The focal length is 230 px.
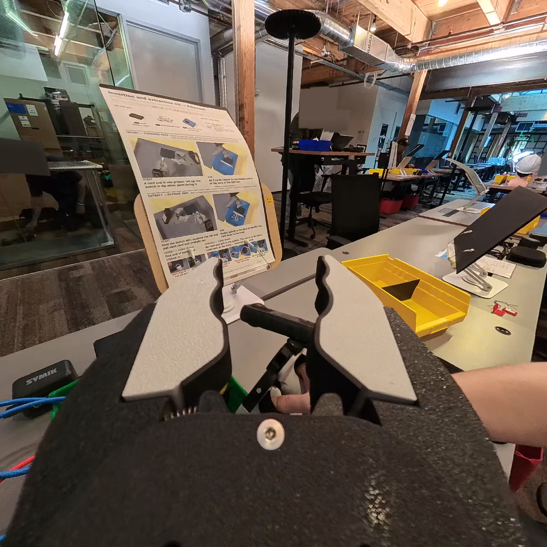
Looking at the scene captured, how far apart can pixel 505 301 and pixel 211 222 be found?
41.70 inches

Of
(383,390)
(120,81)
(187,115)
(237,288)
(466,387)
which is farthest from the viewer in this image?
(120,81)

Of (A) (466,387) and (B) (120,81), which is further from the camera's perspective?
(B) (120,81)

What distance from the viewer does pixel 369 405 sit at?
6.0cm

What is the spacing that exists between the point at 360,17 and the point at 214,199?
19.540 ft

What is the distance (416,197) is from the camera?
4930mm

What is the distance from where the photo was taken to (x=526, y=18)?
353.9 centimetres

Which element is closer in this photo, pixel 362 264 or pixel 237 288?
pixel 237 288

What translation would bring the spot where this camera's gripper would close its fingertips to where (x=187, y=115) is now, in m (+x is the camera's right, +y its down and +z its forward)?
(-0.196, -0.352, 0.381)

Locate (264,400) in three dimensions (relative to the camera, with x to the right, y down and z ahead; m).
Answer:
(-0.012, 0.164, 0.296)

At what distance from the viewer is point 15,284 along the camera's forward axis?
1.994 m

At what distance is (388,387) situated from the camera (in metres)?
0.063

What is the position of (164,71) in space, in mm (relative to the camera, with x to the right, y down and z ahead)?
(-1521, -2814, 3204)

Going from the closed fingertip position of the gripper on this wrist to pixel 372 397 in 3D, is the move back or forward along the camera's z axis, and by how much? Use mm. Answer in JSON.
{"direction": "back", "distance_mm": 83}

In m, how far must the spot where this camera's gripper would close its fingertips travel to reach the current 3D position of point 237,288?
0.589

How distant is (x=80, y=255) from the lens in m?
2.521

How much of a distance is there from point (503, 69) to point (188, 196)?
6988mm

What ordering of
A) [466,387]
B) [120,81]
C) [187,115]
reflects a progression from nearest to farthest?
[466,387] < [187,115] < [120,81]

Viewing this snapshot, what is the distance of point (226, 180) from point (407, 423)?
1.858ft

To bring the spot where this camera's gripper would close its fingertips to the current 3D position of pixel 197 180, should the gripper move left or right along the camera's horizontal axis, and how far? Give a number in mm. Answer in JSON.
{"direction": "left", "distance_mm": 165}

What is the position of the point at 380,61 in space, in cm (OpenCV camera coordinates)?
(208.2, -412.7, 447.8)

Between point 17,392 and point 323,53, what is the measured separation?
610.1 cm

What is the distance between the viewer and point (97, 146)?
3510 mm

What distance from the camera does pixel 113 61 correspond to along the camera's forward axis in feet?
9.829

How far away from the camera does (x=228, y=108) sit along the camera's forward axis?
4.337 m

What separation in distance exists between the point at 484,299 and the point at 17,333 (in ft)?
8.341

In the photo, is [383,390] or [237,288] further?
[237,288]
